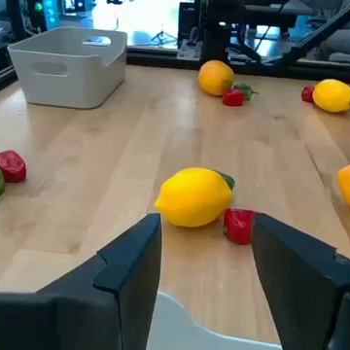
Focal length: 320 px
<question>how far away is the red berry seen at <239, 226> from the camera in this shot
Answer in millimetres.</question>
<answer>265 mm</answer>
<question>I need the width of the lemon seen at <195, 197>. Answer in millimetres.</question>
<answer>64 mm</answer>
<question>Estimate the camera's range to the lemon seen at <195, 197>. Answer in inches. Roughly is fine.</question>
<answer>10 in</answer>
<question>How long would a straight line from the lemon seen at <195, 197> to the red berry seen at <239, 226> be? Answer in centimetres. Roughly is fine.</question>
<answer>4 cm</answer>
